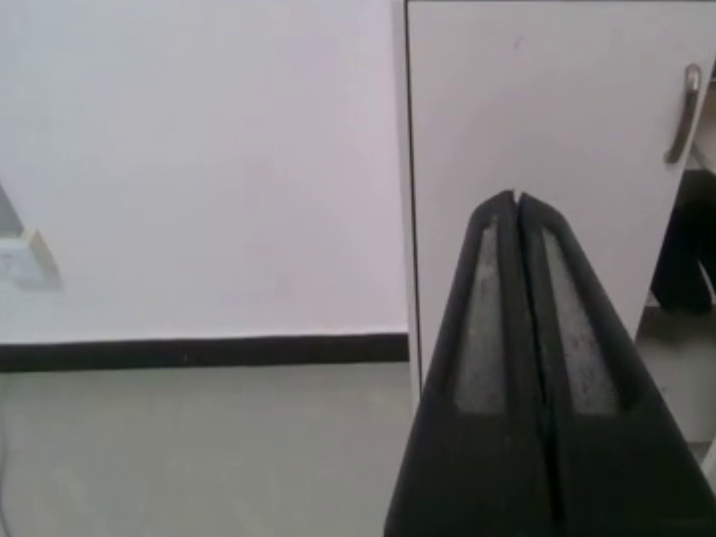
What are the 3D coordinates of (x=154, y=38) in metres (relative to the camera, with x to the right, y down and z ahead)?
(-0.224, -0.259, 0.768)

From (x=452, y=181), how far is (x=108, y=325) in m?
0.75

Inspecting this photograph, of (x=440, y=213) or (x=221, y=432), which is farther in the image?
(x=221, y=432)

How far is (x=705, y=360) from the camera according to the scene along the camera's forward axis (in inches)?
35.90

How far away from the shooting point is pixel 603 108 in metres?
0.48

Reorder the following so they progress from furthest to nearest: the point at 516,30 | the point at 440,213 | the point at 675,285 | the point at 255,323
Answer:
the point at 255,323
the point at 675,285
the point at 440,213
the point at 516,30

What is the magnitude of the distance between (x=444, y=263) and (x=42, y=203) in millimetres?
605

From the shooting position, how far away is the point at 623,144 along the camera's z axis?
19.92 inches

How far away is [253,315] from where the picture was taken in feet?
3.51

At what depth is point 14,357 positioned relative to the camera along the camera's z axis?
115.7 centimetres

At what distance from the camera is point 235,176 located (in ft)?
2.92

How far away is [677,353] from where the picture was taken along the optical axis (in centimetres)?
92.5

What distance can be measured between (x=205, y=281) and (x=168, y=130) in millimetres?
261

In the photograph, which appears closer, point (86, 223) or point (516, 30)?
point (516, 30)

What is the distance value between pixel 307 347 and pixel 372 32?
0.55 metres

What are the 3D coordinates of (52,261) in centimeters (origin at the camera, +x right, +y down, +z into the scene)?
(-42.8, -1.2, 101.4)

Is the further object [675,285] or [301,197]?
[301,197]

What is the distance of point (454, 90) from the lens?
480 millimetres

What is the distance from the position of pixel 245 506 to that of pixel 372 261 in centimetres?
39.4

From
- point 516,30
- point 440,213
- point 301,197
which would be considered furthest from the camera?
point 301,197

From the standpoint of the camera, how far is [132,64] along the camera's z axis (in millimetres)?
792

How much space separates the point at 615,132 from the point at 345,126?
1.315 feet

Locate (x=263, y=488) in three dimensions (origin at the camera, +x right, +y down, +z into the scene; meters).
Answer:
(-0.132, 0.320, 1.001)
